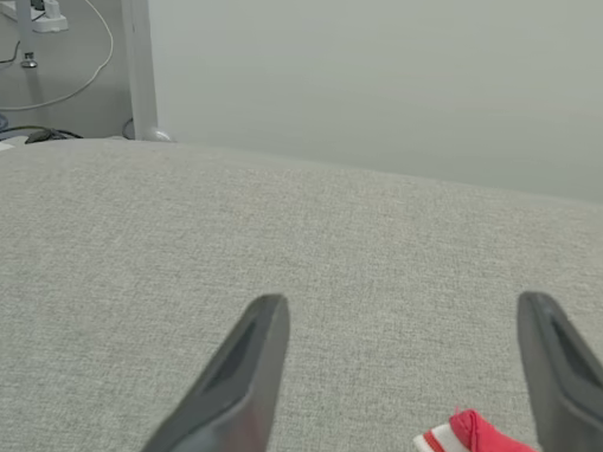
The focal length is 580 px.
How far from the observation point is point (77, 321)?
0.29 m

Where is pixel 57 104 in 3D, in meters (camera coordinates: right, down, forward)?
(-0.550, -0.275, 1.417)

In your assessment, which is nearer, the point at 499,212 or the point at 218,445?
the point at 218,445

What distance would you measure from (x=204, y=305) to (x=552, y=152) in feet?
1.70

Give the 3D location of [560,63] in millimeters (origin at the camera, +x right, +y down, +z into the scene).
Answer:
(281, -178, 610)

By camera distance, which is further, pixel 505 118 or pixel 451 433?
pixel 505 118

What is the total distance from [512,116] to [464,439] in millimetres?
531

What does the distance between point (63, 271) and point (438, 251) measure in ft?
0.70

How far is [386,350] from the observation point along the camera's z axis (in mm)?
276

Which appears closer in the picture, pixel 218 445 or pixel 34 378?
pixel 218 445

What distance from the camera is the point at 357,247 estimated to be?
0.35 meters

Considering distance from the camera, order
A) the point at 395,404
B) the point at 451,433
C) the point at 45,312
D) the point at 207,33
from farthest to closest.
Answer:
the point at 207,33 > the point at 45,312 > the point at 395,404 > the point at 451,433

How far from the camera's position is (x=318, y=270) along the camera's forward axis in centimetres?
32.8

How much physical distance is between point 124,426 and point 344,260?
15.1 centimetres

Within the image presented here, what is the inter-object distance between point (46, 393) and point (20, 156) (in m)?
0.26

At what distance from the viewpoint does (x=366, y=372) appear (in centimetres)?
26.5

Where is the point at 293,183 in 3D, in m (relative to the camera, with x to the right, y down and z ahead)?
(-0.005, -0.030, 0.424)

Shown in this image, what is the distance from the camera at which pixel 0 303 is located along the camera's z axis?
302mm

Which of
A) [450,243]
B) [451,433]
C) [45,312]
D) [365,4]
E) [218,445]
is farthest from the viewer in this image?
[365,4]

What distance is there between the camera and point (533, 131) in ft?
2.15

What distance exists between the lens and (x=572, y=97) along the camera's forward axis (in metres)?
0.63

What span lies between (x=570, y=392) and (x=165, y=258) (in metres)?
0.28

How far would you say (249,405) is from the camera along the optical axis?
0.271 ft
